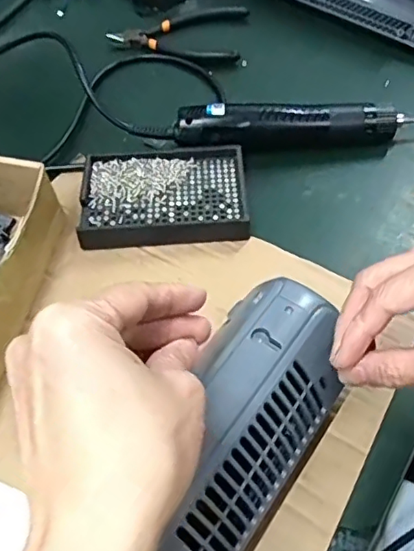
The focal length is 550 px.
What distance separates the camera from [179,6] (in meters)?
0.620

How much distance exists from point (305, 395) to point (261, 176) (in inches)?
8.96

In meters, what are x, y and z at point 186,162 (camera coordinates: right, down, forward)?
(-0.018, -0.097, 0.468)

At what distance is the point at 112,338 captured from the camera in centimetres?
20.8

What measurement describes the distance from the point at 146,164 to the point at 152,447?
32.2 centimetres

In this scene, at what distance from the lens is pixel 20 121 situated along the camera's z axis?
65.5cm

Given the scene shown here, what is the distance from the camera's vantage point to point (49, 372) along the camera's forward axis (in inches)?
7.77

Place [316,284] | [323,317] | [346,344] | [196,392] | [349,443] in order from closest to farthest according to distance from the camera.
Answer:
[196,392]
[346,344]
[323,317]
[349,443]
[316,284]

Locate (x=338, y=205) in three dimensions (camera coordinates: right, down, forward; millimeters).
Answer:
(113, -60, 465)

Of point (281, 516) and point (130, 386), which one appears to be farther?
point (281, 516)

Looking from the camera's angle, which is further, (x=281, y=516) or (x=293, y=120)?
(x=293, y=120)

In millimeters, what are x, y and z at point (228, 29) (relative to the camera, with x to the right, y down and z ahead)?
(24, -271, 587)

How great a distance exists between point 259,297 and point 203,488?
0.110 m

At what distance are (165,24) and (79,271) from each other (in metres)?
0.316

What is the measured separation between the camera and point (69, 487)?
0.178 metres

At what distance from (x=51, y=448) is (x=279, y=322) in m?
0.157

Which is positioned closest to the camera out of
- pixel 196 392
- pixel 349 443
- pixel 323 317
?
pixel 196 392

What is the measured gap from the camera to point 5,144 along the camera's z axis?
26.14 inches

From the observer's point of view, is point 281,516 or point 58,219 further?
point 58,219

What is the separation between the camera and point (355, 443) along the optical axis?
351 millimetres

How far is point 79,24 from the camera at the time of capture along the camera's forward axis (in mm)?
607

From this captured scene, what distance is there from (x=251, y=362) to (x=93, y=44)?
438mm

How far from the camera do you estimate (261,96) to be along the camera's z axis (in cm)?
55.7
